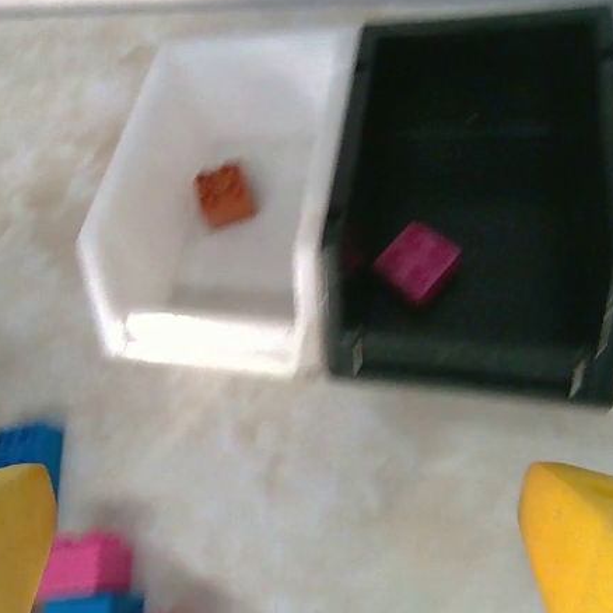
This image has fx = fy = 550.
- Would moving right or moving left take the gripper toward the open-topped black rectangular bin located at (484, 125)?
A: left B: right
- B
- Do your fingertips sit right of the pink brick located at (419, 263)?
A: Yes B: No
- B
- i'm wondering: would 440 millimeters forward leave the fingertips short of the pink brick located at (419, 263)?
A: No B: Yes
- A
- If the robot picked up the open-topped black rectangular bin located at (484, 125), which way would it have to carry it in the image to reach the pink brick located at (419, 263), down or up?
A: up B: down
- B
